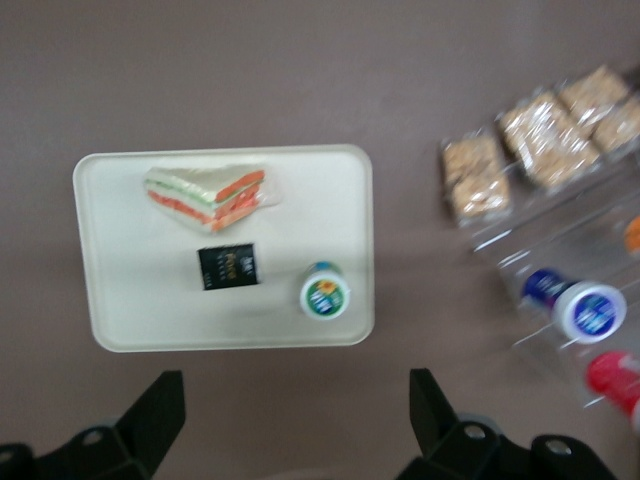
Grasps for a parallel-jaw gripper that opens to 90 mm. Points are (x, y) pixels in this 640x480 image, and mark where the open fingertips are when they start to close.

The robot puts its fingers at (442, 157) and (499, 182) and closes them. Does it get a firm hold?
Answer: No

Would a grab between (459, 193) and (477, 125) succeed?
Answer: No

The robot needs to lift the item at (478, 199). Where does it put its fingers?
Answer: [[438, 182], [506, 174]]

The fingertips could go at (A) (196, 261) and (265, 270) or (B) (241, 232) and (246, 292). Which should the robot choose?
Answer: A

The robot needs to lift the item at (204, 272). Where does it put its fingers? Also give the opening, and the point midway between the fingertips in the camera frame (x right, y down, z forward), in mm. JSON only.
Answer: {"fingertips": [[198, 271], [264, 256]], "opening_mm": 88, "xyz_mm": [-122, 31, 505]}

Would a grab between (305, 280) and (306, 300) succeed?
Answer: No

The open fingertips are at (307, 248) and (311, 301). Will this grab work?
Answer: No

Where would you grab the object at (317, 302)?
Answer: [[293, 291], [355, 287]]

